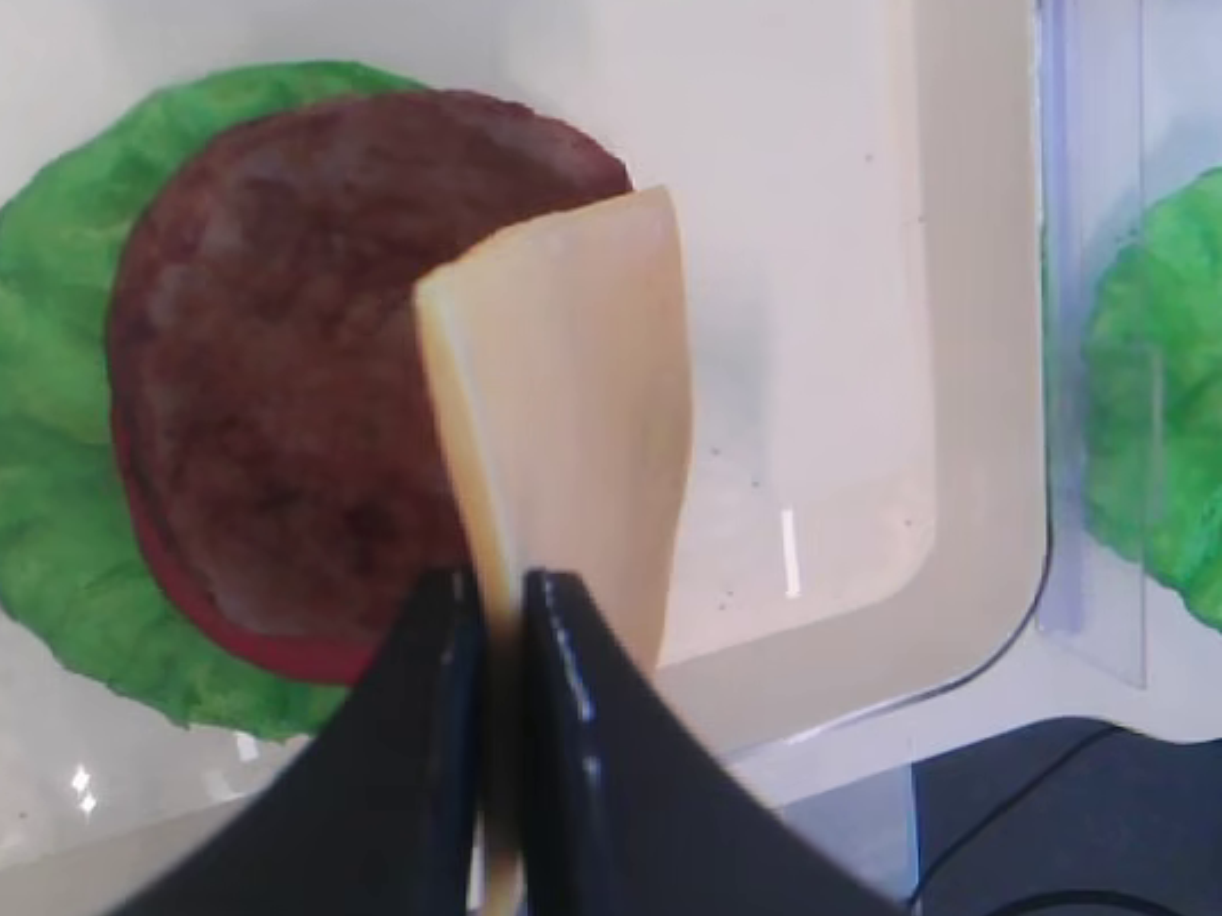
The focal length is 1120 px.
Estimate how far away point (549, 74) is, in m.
0.210
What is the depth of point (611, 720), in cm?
8.1
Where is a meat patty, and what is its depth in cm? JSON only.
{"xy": [270, 403], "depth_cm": 16.7}
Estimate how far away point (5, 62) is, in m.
0.186
